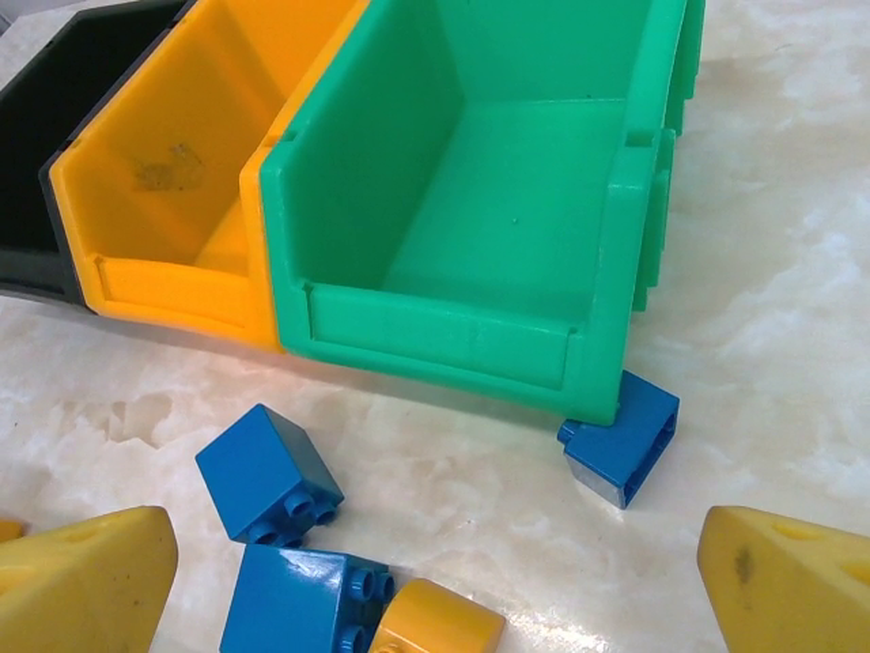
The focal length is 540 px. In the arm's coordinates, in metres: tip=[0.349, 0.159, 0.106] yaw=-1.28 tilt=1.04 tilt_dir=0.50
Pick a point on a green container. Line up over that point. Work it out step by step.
Green container: pixel (503, 204)
Where the gripper would land: (536, 591)
Error right in the image ≈ 0.003 m
Error up in the image ≈ 0.159 m
Image right, in the arm's axes = (cos(yaw), sin(yaw)) = (cos(-1.28), sin(-1.28)) = (0.287, -0.958)
Image up, in the arm's axes = (-sin(yaw), cos(yaw)) = (0.958, 0.287)
Move = error right × image right + error up × image up = 0.003 × (0.287, -0.958) + 0.159 × (0.958, 0.287) = (0.153, 0.043) m
Target = tip + move = (0.349, 0.159) + (0.153, 0.043) = (0.502, 0.202) m
Distance to move = √(0.153² + 0.043²) = 0.159 m
Lined up to begin with (within 0.02 m)? 0.159 ≥ 0.02, so no
